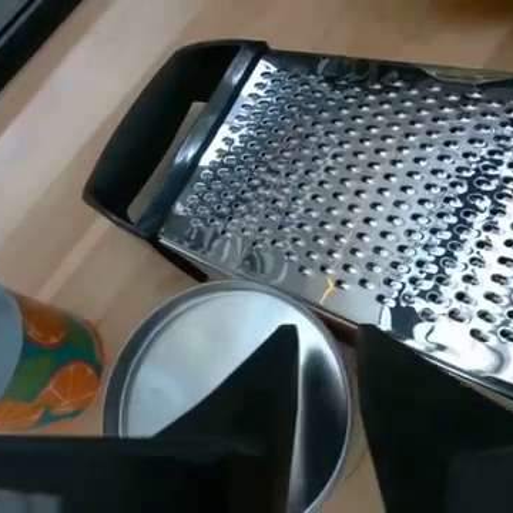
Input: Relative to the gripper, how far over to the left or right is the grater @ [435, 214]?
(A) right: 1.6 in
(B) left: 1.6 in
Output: (A) right: 1.6 in
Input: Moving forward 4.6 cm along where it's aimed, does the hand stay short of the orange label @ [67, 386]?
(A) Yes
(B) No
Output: (A) Yes
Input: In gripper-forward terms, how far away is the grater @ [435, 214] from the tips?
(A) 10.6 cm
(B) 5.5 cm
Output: (B) 5.5 cm
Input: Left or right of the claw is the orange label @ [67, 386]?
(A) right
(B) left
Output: (B) left
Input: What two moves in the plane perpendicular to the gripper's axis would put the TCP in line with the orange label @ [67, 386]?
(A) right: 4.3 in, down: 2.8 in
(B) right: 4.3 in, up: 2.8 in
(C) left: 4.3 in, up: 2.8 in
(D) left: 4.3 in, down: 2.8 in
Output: (D) left: 4.3 in, down: 2.8 in
